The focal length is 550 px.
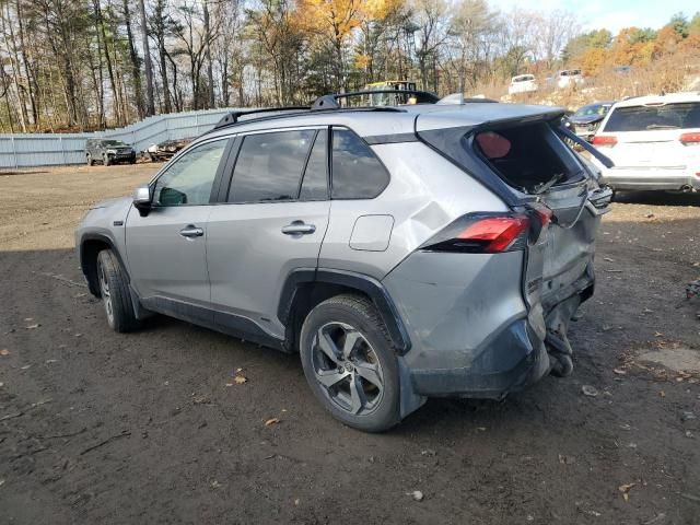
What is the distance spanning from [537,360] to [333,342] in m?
1.12

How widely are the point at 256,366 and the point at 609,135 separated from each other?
7.91 metres

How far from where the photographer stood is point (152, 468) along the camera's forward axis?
2.88 m

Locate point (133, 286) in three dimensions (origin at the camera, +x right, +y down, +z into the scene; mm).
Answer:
(-1815, 198, 4602)

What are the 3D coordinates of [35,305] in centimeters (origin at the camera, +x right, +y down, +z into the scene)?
(-335, 46, 584)

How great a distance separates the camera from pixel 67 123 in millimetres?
43750

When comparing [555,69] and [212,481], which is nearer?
[212,481]

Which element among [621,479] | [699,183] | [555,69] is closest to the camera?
[621,479]

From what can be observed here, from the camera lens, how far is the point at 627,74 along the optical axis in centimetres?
3253

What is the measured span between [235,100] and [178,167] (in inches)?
2163

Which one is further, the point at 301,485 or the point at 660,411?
the point at 660,411

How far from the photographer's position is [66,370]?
4.16 m

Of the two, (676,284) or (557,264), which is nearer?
(557,264)

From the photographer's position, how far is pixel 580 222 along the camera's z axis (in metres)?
3.37

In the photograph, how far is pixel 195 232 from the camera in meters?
3.79

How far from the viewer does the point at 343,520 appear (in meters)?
2.45

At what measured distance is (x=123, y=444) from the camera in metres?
3.12

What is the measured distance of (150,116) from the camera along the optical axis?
34.3 m

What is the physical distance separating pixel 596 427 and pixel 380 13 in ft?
156

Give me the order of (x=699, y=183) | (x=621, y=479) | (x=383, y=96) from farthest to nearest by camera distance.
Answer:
(x=383, y=96)
(x=699, y=183)
(x=621, y=479)

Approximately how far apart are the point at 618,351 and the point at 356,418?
2.20 m

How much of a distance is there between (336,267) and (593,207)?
168cm

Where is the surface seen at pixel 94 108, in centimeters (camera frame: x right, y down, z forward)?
(-2188, -1317, 4694)
